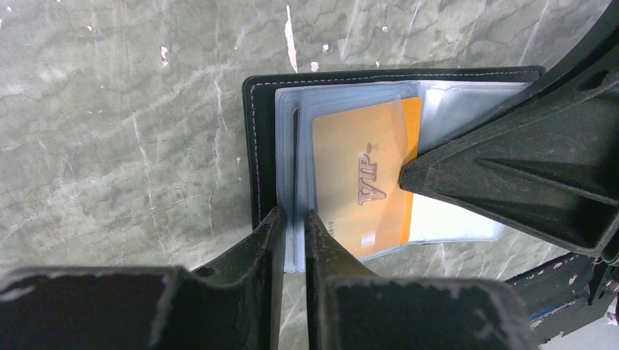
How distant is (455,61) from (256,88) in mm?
102

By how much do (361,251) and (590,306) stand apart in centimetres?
32.8

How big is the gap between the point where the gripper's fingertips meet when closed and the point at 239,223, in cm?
2.9

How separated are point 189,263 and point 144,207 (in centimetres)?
3.7

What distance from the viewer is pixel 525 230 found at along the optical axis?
0.13 metres

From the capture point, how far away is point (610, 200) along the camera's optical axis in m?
0.11

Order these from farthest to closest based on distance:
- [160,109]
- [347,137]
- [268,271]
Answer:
1. [347,137]
2. [160,109]
3. [268,271]

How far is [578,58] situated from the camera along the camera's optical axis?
4.78 inches

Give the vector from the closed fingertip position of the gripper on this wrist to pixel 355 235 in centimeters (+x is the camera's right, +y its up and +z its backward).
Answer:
(3.1, -1.4, -1.7)

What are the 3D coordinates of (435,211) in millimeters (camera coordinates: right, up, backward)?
(73, -20, -182)

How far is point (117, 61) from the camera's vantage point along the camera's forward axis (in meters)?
0.11

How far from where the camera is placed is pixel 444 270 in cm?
22.6

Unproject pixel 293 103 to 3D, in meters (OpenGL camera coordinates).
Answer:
(-0.006, 0.031, -0.134)

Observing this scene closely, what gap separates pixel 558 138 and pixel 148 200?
0.553 feet

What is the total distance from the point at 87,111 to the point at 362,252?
141 millimetres

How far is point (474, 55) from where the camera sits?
160 millimetres

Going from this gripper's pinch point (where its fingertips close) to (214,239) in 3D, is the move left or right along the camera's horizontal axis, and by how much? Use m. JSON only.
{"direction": "left", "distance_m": 0.040}

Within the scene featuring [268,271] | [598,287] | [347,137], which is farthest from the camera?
[598,287]

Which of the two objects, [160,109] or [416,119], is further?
[416,119]

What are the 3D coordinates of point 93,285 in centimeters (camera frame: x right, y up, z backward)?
(-2.3, -1.2, -3.3)

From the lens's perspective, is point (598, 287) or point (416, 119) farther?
point (598, 287)

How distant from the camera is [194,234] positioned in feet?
0.49

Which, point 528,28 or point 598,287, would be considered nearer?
point 528,28

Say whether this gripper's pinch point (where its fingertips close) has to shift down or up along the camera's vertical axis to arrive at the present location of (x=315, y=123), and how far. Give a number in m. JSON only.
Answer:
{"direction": "up", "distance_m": 0.040}

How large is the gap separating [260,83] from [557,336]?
1.359 ft

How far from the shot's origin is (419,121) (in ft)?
0.50

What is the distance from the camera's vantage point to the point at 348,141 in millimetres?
143
